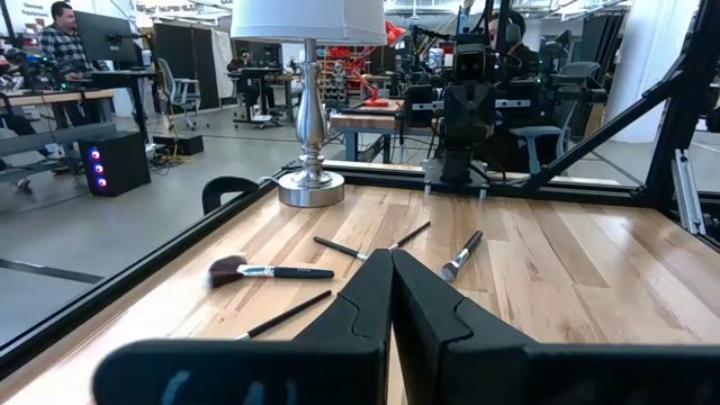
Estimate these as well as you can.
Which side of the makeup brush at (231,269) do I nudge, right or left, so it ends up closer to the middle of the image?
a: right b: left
b
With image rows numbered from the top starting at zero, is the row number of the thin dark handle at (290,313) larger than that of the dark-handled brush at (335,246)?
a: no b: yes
b
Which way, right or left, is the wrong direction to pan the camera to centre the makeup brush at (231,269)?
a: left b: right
b
